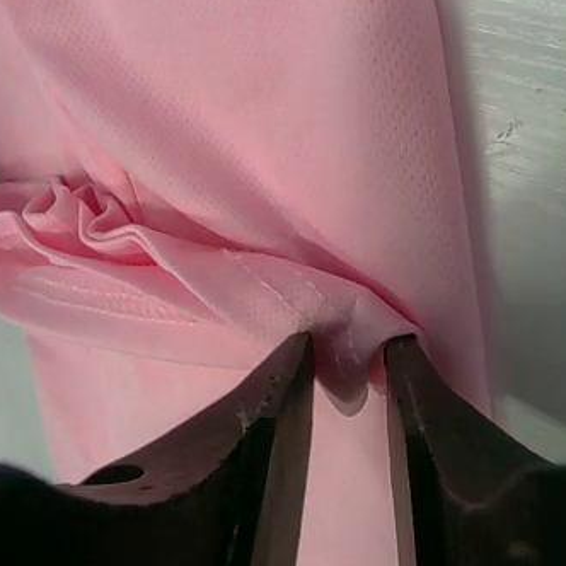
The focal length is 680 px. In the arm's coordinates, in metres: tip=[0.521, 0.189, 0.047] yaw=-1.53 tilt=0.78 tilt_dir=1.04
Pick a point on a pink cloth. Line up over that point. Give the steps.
Pink cloth: at (186, 40)
Spot straight below the gripper: (349, 344)
Error right in the picture ≈ -0.044 m
Error up in the picture ≈ 0.061 m
Picture right, in the arm's axes = (cos(yaw), sin(yaw)) = (cos(-1.53), sin(-1.53)) = (0.041, -0.999)
Picture up, in the arm's axes = (-sin(yaw), cos(yaw)) = (0.999, 0.041)
Move = error right × picture right + error up × picture up = -0.044 × (0.041, -0.999) + 0.061 × (0.999, 0.041) = (0.059, 0.046) m
New position = tip + move = (0.521, 0.189) + (0.059, 0.046) = (0.580, 0.235) m
Length of the move = √(0.059² + 0.046²) = 0.075 m
Already lined up (within 0.02 m)? 0.075 ≥ 0.02, so no
